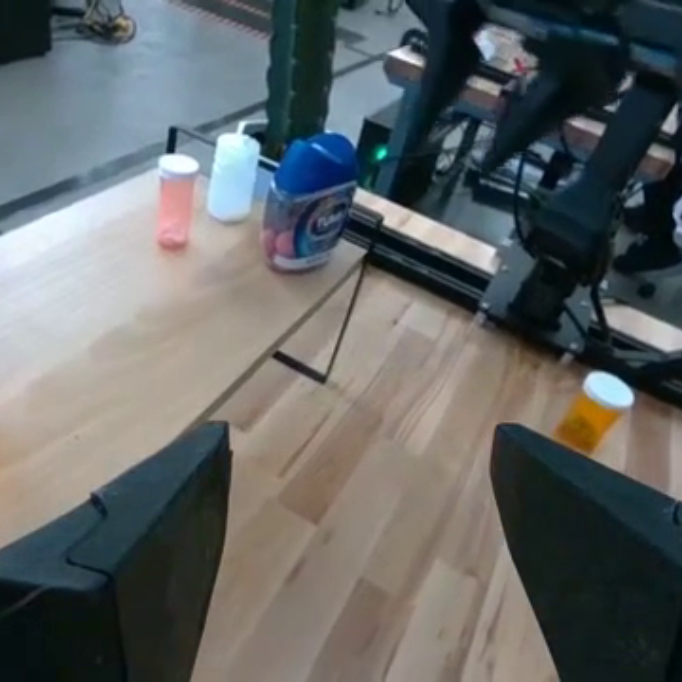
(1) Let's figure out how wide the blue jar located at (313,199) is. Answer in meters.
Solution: 0.061
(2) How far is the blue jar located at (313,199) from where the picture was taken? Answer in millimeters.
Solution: 411
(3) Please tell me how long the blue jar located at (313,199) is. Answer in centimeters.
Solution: 9.8
